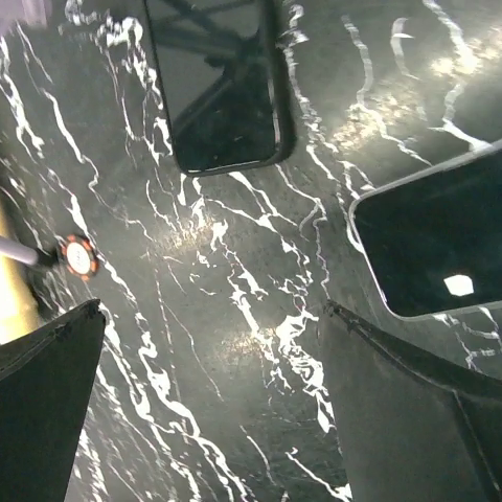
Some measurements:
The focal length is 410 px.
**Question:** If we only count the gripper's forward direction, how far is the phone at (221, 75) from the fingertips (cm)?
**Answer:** about 14.2 centimeters

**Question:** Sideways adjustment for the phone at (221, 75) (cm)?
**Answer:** 0.5 centimeters right

